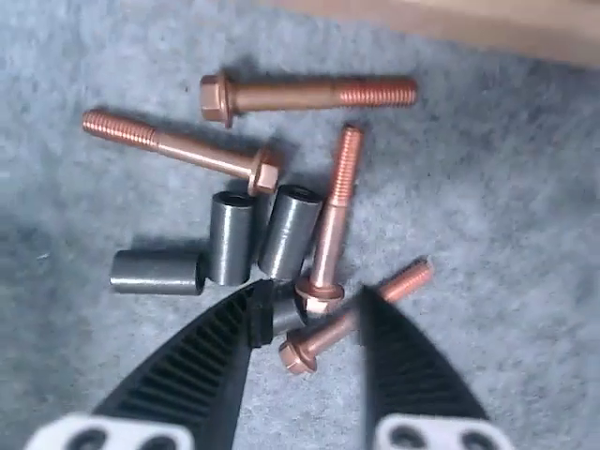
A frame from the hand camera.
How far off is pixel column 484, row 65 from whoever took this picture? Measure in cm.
The estimated depth of pixel column 484, row 65 from the camera is 15.3cm.

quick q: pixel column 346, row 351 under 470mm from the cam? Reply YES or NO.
YES

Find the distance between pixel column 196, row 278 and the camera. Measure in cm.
Pixel column 196, row 278 appears at a camera distance of 16.8cm.

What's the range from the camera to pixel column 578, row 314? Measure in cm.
The range from the camera to pixel column 578, row 314 is 18.9cm.

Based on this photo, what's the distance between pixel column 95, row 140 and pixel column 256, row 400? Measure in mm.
The straight-line distance between pixel column 95, row 140 and pixel column 256, row 400 is 140mm.

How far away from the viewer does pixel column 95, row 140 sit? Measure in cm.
Pixel column 95, row 140 has a depth from the camera of 16.5cm.

